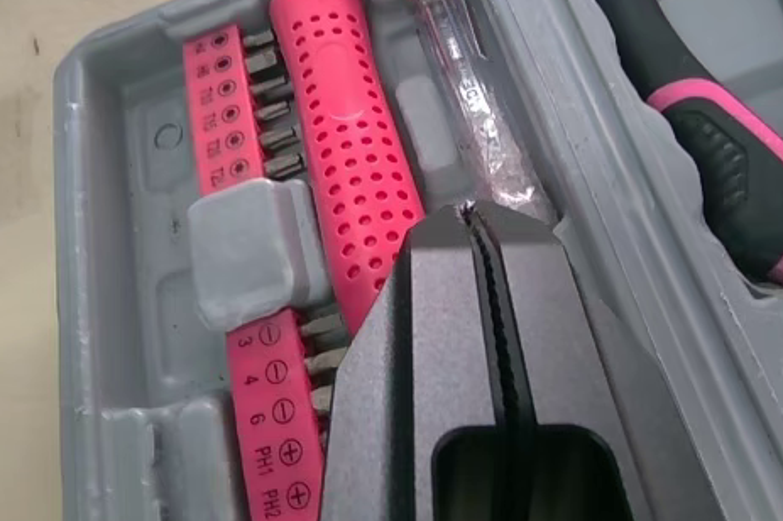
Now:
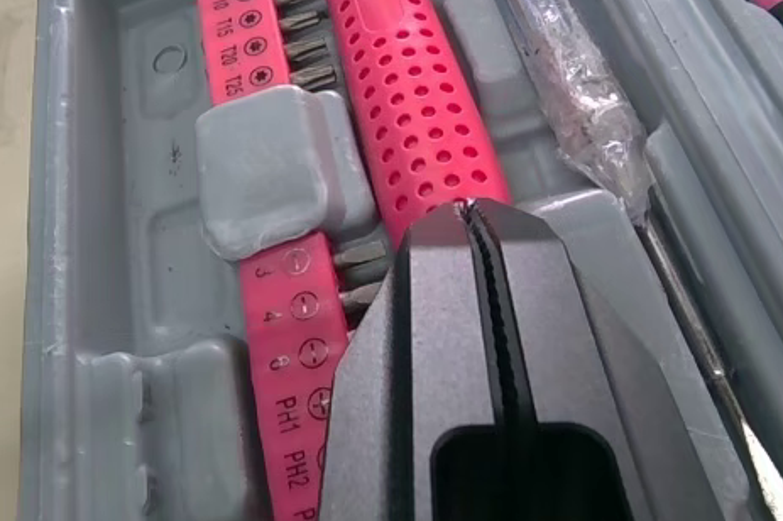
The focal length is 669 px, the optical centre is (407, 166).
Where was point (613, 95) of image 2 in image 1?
[528, 189]
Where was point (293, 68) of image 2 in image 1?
[267, 157]
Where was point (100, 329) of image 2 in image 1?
[119, 385]
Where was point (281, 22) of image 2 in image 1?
[257, 114]
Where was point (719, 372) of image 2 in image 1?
hidden
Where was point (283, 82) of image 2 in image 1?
[257, 174]
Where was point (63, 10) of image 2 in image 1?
[75, 107]
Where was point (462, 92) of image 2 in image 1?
[408, 180]
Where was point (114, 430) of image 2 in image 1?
[133, 471]
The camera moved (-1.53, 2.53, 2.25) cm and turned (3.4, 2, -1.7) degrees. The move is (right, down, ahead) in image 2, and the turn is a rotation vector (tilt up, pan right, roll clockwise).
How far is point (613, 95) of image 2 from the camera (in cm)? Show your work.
Same point in image 1: (528, 189)
Lens distortion: small
With the camera's turn undone = (528, 189) rotated by (-3.4, -2, 1.7) degrees = (503, 232)
Disparity in y = 232 - 95 = 137 px
Pixels from centre = 232 - 166 = 66 px
Depth = (focal length * move down - pixels from centre * move ahead) / disparity = (669 * 2.53 - 66 * 2.25) / 137 = (1692.57 - 148.5) / 137 = 1544.07 / 137 = 11.3 cm
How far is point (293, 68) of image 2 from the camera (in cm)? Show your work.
Same point in image 1: (267, 157)
Lens distortion: small
With the camera's turn undone = (267, 157) rotated by (-3.4, -2, 1.7) degrees = (242, 192)
Disparity in y = 192 - 68 = 124 px
Pixels from centre = 192 - 166 = 26 px
Depth = (focal length * move down - pixels from centre * move ahead) / disparity = (669 * 2.53 - 26 * 2.25) / 124 = (1692.57 - 58.5) / 124 = 1634.07 / 124 = 13.2 cm
